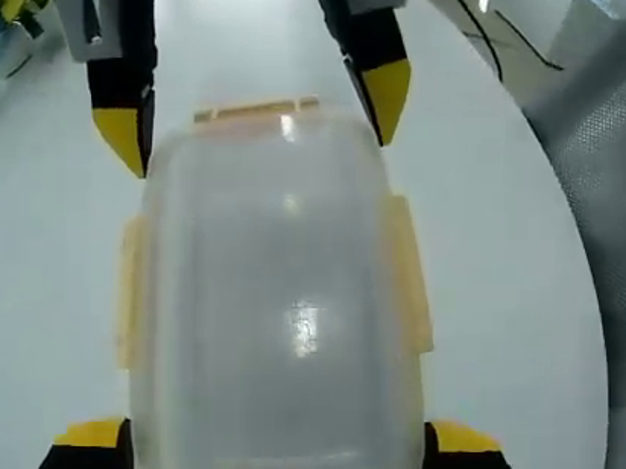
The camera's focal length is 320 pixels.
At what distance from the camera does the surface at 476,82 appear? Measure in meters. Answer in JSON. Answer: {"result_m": 0.275}
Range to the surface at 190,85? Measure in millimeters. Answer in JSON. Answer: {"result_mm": 268}
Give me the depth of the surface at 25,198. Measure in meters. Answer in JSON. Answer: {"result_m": 0.225}
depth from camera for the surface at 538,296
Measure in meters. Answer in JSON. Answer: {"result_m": 0.185}
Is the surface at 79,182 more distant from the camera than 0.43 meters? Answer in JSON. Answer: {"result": false}
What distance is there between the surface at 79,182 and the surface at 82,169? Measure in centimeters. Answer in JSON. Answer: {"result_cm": 1.6}
